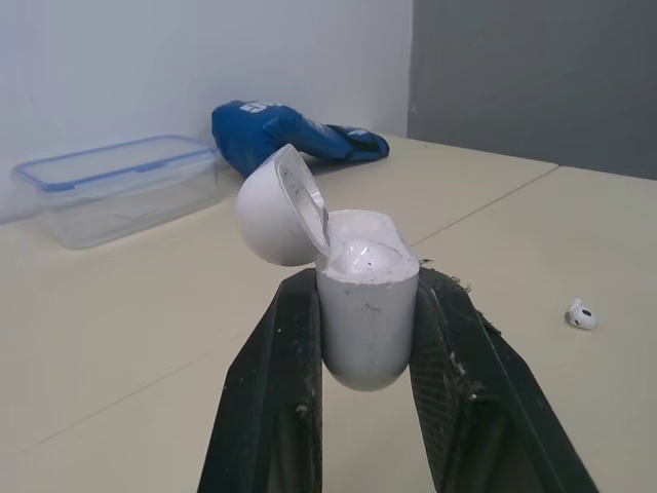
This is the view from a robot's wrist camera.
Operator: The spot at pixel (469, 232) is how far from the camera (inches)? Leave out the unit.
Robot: 16.5
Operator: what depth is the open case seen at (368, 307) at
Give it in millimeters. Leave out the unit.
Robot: 74
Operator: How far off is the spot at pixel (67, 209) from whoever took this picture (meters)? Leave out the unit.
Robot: 0.412
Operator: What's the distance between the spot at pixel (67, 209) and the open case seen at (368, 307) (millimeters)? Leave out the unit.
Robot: 443
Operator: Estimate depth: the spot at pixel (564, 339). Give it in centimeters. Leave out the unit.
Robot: 25.5
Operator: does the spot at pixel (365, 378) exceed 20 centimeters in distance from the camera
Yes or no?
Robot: no
